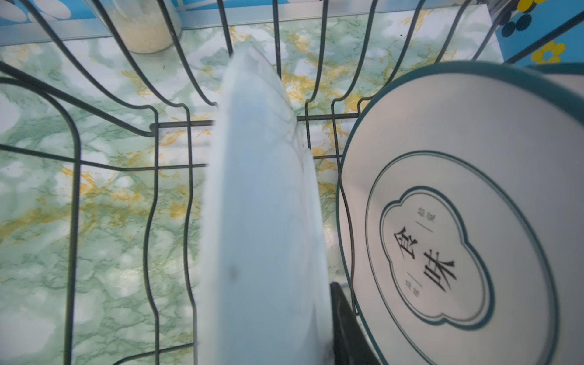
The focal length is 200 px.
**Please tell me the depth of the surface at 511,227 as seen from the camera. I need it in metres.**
Approximately 0.080 metres

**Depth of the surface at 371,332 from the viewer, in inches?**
Approximately 6.3 inches

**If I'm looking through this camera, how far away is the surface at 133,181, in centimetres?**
Approximately 19.1 centimetres

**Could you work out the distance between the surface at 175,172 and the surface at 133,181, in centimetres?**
Approximately 3.7 centimetres

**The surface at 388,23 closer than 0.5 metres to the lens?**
Yes

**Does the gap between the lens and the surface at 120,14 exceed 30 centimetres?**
No

